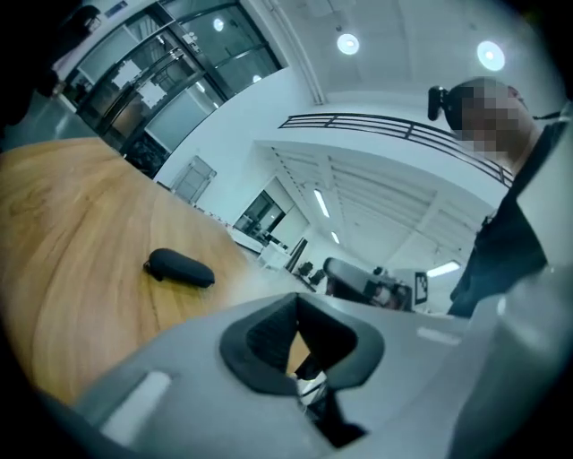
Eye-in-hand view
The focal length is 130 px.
Operator: What's the as-the-crow-flies distance from pixel (x=320, y=117) to pixel (x=230, y=171) in centimeters?
Robot: 229 cm
Operator: Which has more distance from the camera: the case at (x=179, y=268) or pixel (x=230, y=171)?
Robot: Pixel (x=230, y=171)
Operator: Compute the depth of pixel (x=366, y=180) in camera coordinates. (in centimeters)
Robot: 196 cm
Operator: As seen in the photo, which lies farther from the camera: pixel (x=283, y=278) or pixel (x=346, y=126)?
Robot: Pixel (x=283, y=278)
